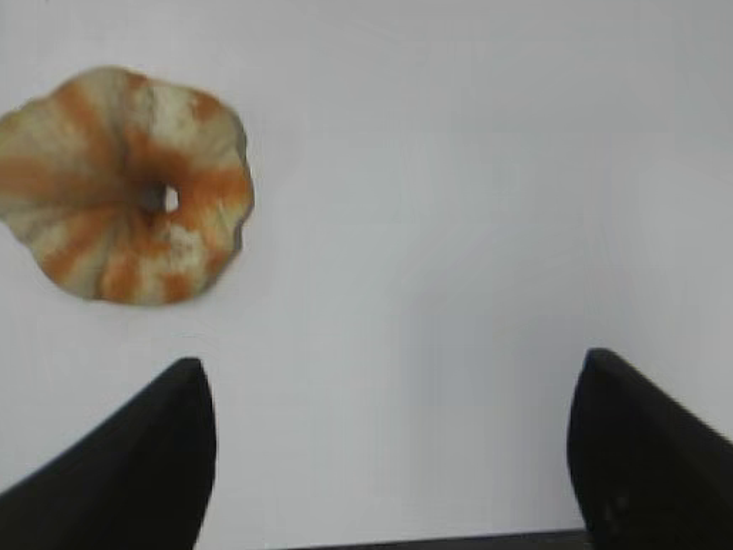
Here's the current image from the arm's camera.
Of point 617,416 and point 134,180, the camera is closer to point 617,416.
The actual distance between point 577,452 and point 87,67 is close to 30.0 centimetres.
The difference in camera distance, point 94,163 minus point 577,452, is 17.7 centimetres.
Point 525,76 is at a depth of 33.9 centimetres.
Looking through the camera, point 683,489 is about 8.2 centimetres away.
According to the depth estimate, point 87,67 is 33.4 centimetres from the camera.
